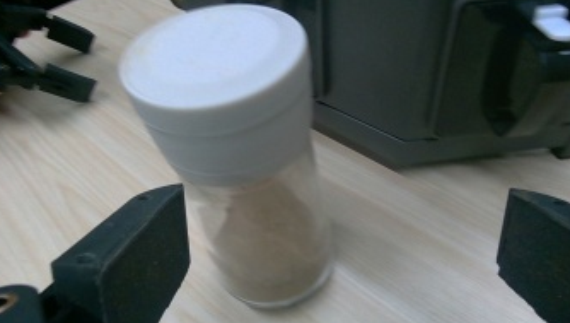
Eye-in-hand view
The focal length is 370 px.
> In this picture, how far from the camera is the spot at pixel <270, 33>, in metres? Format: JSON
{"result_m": 0.124}
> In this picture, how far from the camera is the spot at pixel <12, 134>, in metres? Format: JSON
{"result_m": 0.313}
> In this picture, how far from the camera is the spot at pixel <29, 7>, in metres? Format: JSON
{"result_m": 0.345}
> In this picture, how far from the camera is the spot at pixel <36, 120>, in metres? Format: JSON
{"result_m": 0.323}
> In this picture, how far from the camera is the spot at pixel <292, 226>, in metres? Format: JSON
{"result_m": 0.154}
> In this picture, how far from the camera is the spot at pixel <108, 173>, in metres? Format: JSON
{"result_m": 0.271}
